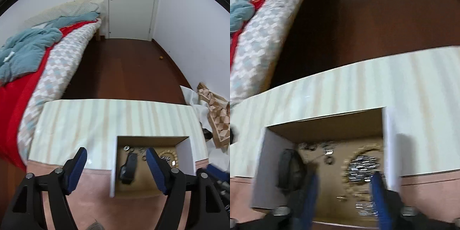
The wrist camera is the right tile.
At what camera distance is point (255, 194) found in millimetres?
203

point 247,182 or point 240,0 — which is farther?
point 240,0

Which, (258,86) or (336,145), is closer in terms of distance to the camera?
(336,145)

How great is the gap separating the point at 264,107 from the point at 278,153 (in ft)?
0.56

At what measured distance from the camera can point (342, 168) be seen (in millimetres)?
245

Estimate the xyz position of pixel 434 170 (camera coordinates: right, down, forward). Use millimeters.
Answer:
(108, 65, 196)

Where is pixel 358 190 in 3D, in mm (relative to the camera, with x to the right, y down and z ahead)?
(18, 96, 219)

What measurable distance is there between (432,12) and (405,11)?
0.605 ft

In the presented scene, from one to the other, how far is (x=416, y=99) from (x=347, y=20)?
120.3 cm

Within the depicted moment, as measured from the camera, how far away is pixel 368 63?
12.55 inches

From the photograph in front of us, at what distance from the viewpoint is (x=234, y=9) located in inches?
27.57

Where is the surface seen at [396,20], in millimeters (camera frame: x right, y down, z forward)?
(330, -615, 1034)

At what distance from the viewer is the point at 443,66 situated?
256mm

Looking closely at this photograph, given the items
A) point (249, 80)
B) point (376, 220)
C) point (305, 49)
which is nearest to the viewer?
point (376, 220)

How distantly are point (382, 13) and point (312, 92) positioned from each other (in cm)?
108.3

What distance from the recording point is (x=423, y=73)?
26.4 cm

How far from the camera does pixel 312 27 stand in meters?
1.39

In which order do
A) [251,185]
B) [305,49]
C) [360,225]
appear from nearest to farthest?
[360,225], [251,185], [305,49]

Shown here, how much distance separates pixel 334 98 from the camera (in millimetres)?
311

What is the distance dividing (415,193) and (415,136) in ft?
0.24

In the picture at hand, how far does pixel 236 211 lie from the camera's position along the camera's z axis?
0.933 ft

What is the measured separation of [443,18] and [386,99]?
100.1 centimetres
